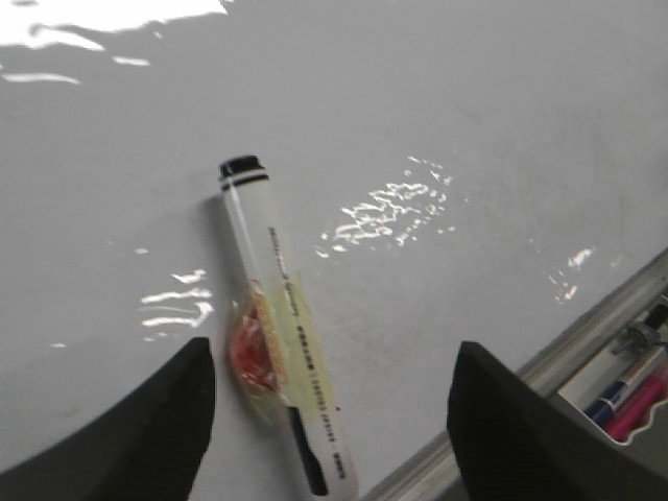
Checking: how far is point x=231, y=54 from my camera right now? 196 mm
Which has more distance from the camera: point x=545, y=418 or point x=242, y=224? point x=242, y=224
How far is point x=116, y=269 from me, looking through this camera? 166 mm
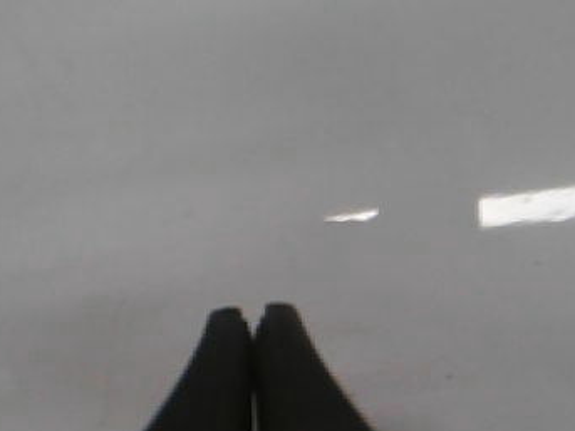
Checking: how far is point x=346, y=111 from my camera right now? 196 mm
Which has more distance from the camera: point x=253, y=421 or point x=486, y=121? point x=486, y=121
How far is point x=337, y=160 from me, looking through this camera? 198 mm
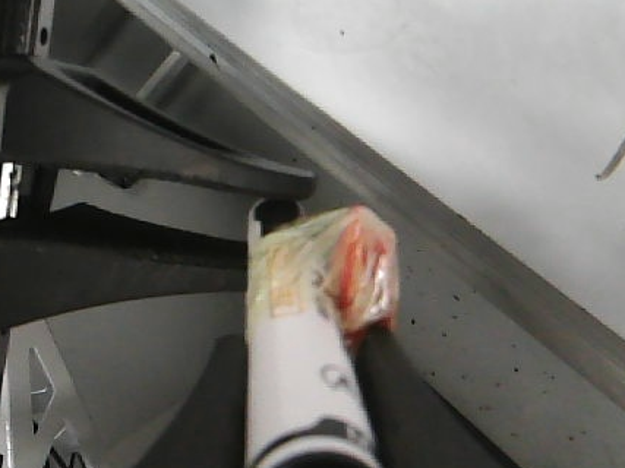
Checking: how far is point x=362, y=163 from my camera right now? 264 mm
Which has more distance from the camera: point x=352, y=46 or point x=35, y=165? point x=352, y=46
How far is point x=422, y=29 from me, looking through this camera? 219 mm
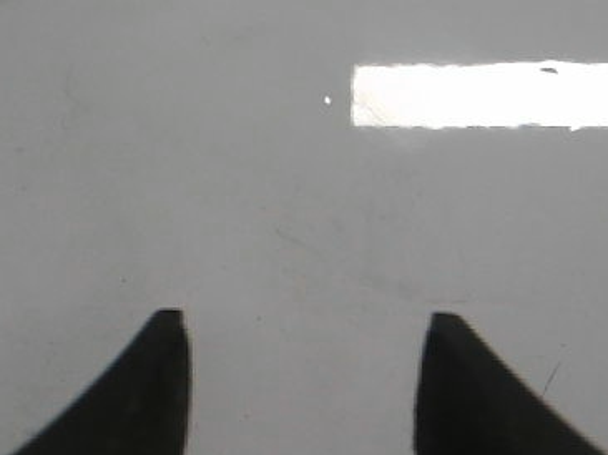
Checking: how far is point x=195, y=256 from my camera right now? 265 mm
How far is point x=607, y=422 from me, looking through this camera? 251 mm
